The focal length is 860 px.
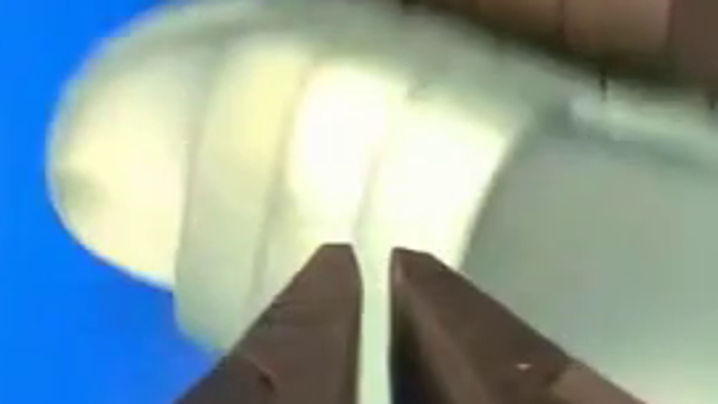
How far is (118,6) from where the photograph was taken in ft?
0.898

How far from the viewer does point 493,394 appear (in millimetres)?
70

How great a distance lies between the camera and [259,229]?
0.637ft

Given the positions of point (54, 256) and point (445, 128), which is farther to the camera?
point (54, 256)

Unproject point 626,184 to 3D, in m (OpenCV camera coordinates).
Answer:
(0.061, -0.004, 0.203)

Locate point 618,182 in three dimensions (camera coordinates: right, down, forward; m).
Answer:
(0.059, -0.005, 0.203)

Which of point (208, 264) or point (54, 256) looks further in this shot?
point (54, 256)

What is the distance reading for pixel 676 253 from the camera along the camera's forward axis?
0.206 meters

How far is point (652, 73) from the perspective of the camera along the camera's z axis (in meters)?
0.196

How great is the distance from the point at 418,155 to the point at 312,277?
8.4cm

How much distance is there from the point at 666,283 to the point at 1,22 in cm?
22.4

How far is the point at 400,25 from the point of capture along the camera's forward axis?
0.206m

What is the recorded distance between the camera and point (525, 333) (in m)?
0.082

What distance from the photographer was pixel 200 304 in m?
0.206

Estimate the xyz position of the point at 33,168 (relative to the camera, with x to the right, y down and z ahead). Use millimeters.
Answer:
(-112, -11, 288)

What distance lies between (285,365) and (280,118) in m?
0.121

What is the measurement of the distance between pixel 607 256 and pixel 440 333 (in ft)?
0.432

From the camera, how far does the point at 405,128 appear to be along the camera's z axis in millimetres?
176

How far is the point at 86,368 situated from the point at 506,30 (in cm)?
18.5
